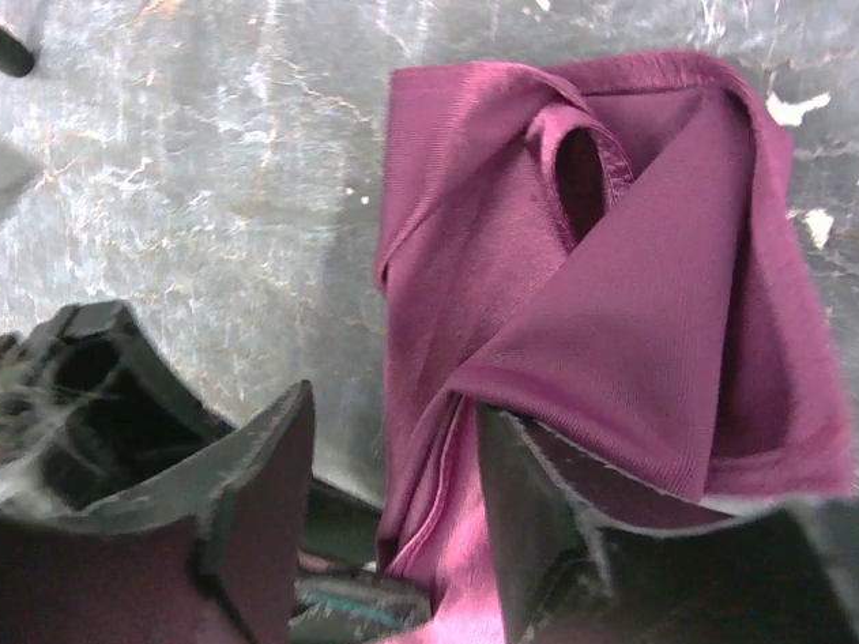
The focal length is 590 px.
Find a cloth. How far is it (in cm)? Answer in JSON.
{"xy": [594, 278], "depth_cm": 12.5}
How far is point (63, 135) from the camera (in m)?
0.312
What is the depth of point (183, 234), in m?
0.258
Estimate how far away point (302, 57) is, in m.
0.203
